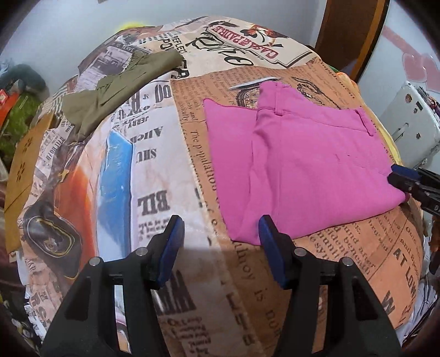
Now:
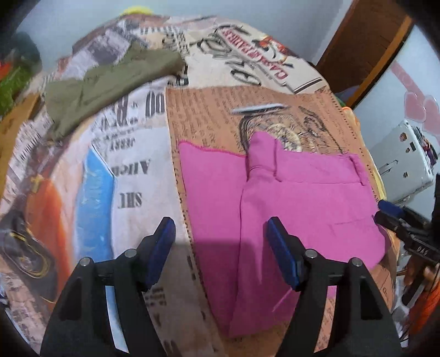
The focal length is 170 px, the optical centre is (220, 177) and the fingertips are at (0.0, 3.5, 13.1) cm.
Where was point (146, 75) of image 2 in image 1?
[151, 74]
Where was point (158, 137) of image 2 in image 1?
[167, 112]
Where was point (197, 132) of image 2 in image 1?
[200, 105]
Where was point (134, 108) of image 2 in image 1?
[146, 98]
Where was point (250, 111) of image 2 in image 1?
[246, 86]
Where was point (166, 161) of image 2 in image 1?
[175, 126]
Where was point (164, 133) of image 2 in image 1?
[172, 109]
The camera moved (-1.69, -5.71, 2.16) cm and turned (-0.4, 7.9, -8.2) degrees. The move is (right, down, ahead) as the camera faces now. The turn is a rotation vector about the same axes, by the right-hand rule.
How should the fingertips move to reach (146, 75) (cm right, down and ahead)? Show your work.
Same point in image 1: (151, 74)
Lens distortion: too large to triangulate
Estimated depth ≈ 21.9 cm
Right of the camera ≈ -12.0 cm
Down from the camera ≈ -16.4 cm
Offset = (right, down, depth) - fingertips = (-12.0, -16.4, 21.9) - (0.0, 3.5, 13.1) = (-12.0, -19.9, 8.8) cm
Between the fingers? no
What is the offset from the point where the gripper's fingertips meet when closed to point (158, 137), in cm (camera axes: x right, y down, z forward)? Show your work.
Same point in image 1: (167, 112)
Lens distortion: too large to triangulate
Estimated depth ≈ 18.3 cm
Right of the camera ≈ -7.2 cm
Down from the camera ≈ -4.5 cm
Offset = (right, down, depth) - fingertips = (-7.2, -4.5, 18.3) - (0.0, 3.5, 13.1) = (-7.2, -8.0, 5.2) cm
Between the fingers? no
